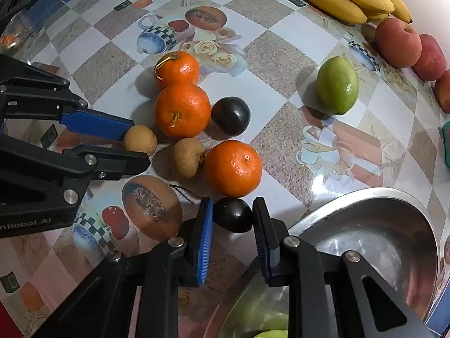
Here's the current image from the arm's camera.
Operator: If the photo is rotated 90 degrees clockwise, which ends up farther left: the green fruit seen at (337, 81) or the small brown fruit seen at (188, 151)?
Robot: the small brown fruit
Operator: From the camera's viewpoint, would 'go right of the green fruit seen at (337, 81)' be a good hint for finding the small brown fruit seen at (188, 151)?
Robot: no
Operator: Hit the steel bowl seen at (383, 223) from its right side, as seen in the image: would it move toward the picture's middle?
Robot: yes
Operator: To approach the small brown fruit seen at (188, 151) from the side facing the green fruit seen at (337, 81), do I come in from the right or left, in the camera view?
Robot: right
